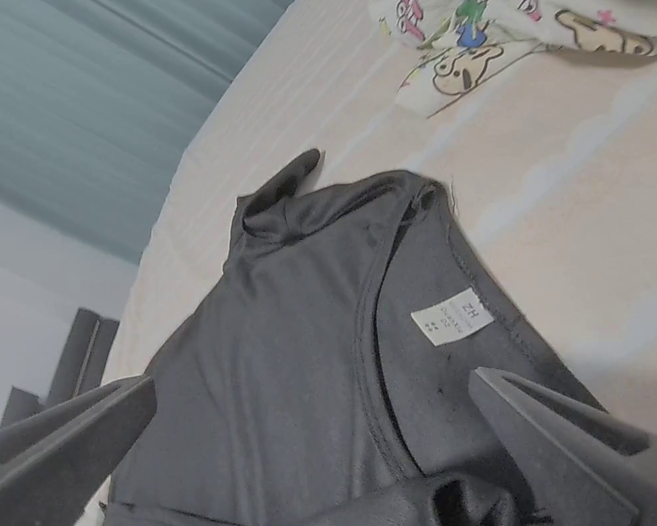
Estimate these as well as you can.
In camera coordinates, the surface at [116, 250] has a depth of 224.3 cm.
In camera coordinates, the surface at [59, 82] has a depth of 128.0 cm.
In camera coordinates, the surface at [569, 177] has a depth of 13.6 cm.
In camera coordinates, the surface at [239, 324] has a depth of 31.2 cm.
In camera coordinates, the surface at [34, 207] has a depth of 182.1 cm.
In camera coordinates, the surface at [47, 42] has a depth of 111.0 cm.
